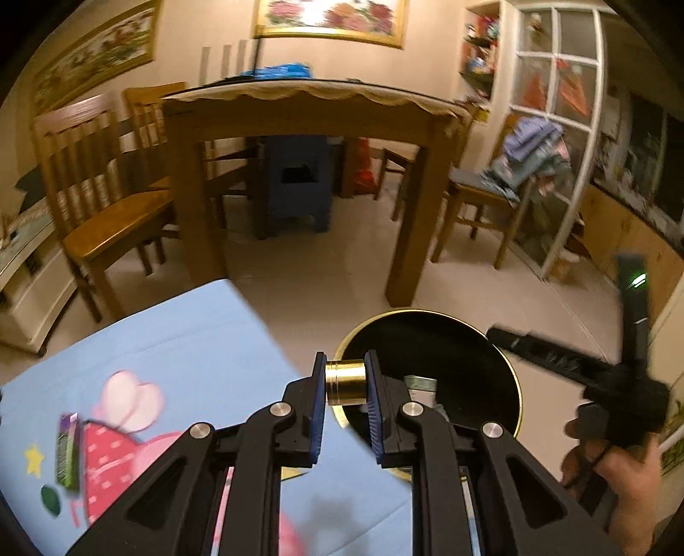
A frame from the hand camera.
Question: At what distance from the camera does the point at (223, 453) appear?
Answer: 0.063 metres

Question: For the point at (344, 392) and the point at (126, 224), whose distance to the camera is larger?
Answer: the point at (126, 224)

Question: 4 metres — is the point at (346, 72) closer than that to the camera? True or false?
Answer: true

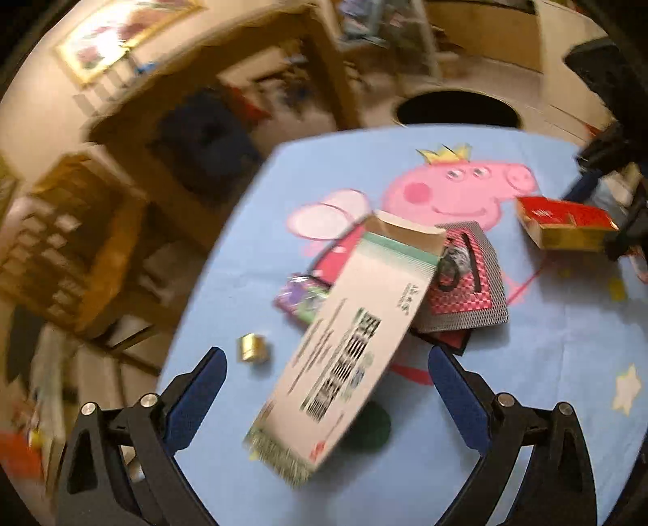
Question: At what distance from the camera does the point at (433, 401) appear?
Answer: 0.119 metres

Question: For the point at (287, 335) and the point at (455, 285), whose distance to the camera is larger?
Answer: the point at (287, 335)

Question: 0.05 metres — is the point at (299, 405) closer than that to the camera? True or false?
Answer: false

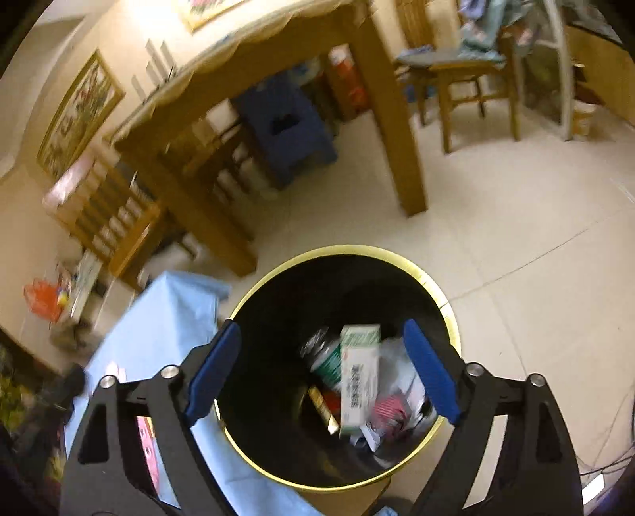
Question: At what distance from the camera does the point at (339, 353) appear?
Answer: 0.304 metres

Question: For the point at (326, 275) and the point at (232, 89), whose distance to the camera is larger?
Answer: the point at (232, 89)

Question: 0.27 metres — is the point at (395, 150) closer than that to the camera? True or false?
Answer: false

